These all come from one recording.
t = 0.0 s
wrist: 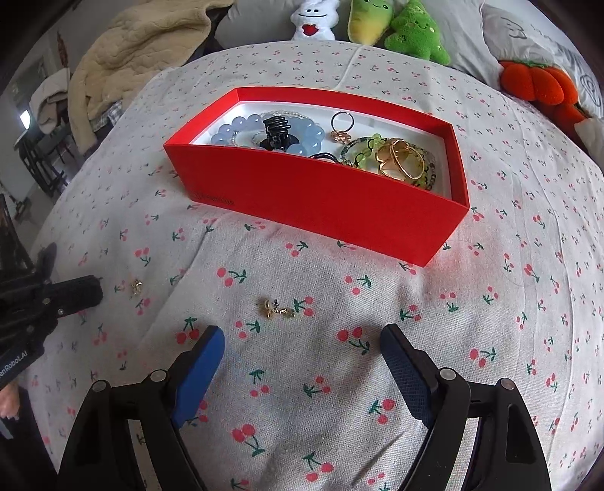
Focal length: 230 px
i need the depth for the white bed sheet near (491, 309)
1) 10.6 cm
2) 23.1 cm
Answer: 1
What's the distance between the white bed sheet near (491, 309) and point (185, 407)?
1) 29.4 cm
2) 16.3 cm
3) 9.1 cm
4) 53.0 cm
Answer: 2
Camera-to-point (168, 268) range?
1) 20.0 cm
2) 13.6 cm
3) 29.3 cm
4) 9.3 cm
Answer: 2
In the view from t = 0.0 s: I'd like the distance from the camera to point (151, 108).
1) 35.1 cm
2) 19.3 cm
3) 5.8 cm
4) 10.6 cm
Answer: 1
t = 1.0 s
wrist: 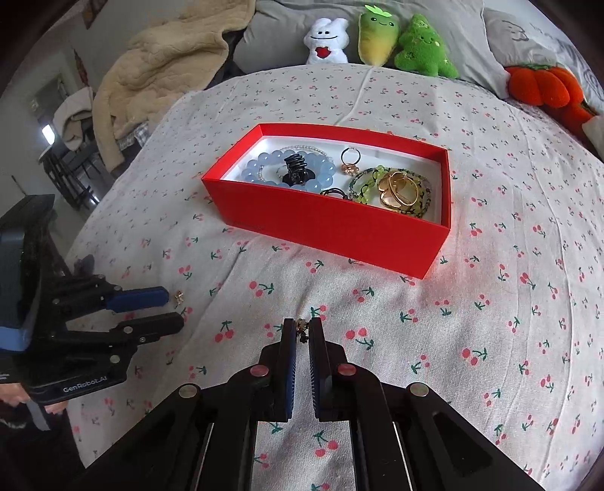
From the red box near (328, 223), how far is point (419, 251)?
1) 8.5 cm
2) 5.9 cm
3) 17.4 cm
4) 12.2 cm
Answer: 2
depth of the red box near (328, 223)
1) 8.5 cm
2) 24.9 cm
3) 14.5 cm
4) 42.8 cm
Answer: 3
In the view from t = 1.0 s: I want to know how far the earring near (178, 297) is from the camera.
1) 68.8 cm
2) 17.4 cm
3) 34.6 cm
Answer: 2
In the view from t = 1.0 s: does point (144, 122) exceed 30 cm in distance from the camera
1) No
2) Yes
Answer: 2
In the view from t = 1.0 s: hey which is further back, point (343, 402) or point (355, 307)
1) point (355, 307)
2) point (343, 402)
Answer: 1
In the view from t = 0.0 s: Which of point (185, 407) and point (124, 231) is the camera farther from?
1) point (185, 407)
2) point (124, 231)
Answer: 2
